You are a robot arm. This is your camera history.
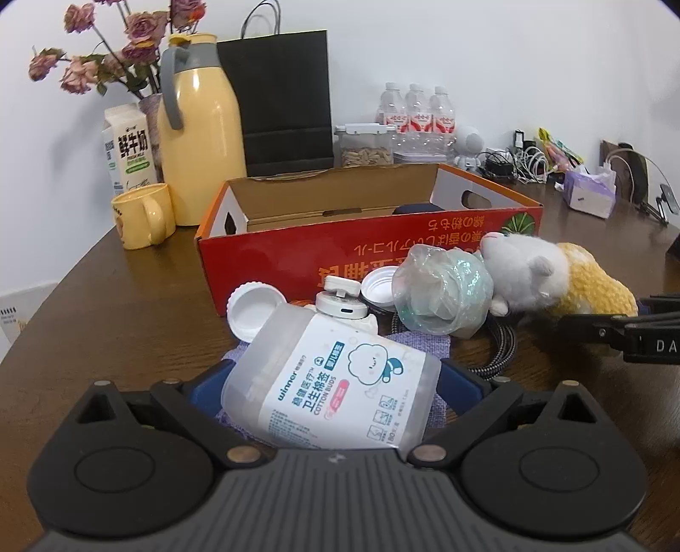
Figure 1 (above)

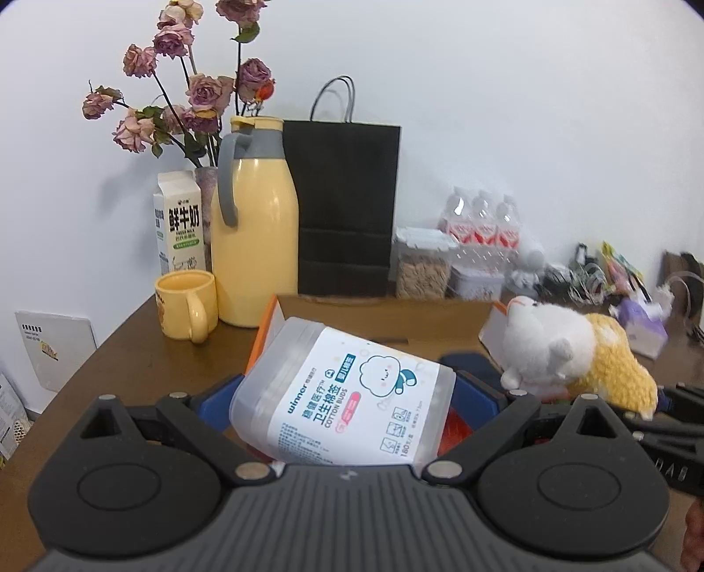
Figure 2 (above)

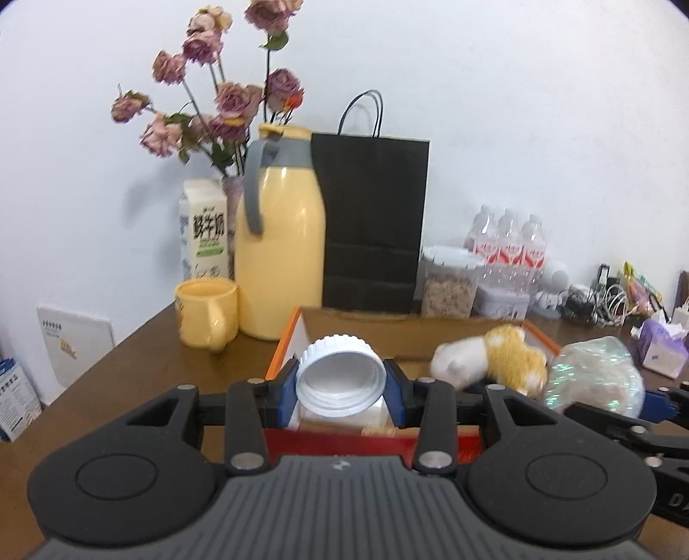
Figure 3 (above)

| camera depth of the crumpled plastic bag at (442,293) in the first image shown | 18 cm |
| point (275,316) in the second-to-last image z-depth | 40 cm |
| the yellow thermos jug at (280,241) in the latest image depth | 43 cm |
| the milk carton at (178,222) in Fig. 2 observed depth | 50 cm |
